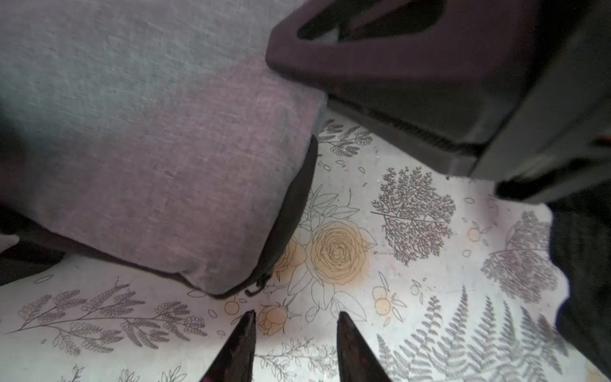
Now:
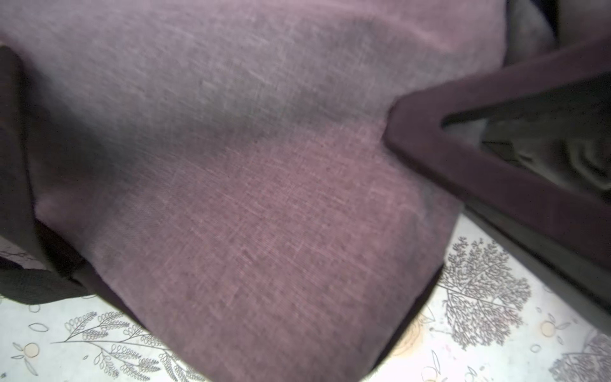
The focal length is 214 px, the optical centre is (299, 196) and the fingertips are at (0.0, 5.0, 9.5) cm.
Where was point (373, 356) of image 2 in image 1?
[264, 213]
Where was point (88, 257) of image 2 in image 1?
[31, 215]
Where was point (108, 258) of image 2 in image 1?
[51, 212]
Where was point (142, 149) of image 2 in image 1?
[64, 110]
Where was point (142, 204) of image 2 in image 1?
[74, 161]
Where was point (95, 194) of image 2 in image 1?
[27, 160]
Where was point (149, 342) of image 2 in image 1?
[108, 314]
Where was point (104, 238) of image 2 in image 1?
[43, 196]
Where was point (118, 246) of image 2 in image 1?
[58, 200]
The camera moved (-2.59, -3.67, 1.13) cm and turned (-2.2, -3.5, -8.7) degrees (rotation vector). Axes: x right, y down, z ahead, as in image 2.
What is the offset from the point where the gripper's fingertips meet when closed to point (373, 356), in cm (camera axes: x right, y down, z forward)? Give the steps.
In image 1: (264, 213)
Lens distortion: small
Corrected for the turn = (264, 213) rotated by (2.2, 3.5, 8.7) degrees = (276, 200)
Parallax in y = 200 − 356 = -156 px
Pixels from centre = 200 − 196 = 4 px
Depth = (focal length × move down − pixels from centre × move ahead) / parallax = (214 × (-3.67) − 4 × 1.13) / (-156) = (-785.38 − 4.52) / (-156) = -789.9 / (-156) = 5.1 cm
Right of the camera ≈ 1.8 cm
Down from the camera ≈ 3.6 cm
Offset = (right, down, depth) − fingertips = (1.8, 3.6, 5.1) − (0.0, 5.0, 9.5) = (1.8, -1.4, -4.4) cm
Is that point where the fingertips would close? no
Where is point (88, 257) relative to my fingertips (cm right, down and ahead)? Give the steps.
In image 1: (31, 215)
Lens distortion: small
Corrected for the turn = (31, 215) rotated by (2.2, 3.5, 8.7) degrees = (63, 169)
Parallax in y = 169 − 257 = -88 px
Pixels from centre = 169 − 196 = -27 px
Depth = (focal length × move down − pixels from centre × move ahead) / parallax = (214 × (-3.67) − (-27) × 1.13) / (-88) = (-785.38 − (-30.51)) / (-88) = -754.87 / (-88) = 8.6 cm
Right of the camera ≈ -8.5 cm
Down from the camera ≈ 2.3 cm
Offset = (right, down, depth) − fingertips = (-8.5, 2.3, 8.6) − (0.0, 5.0, 9.5) = (-8.5, -2.7, -0.9) cm
Is that point where the fingertips would close? no
